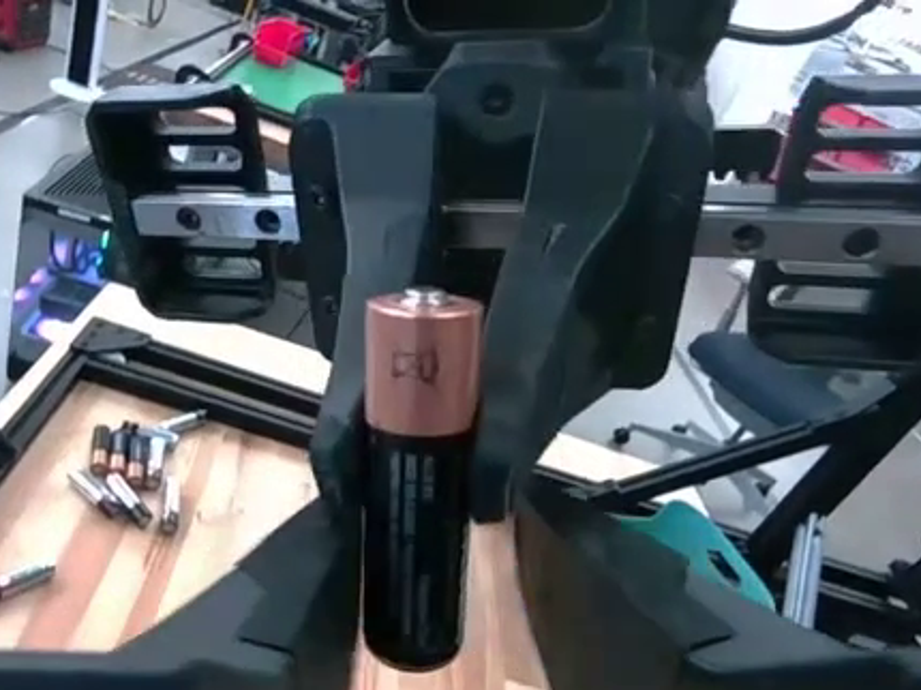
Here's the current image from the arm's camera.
End to end, the Duracell battery @ (420, 320) spans about 0.05 meters.
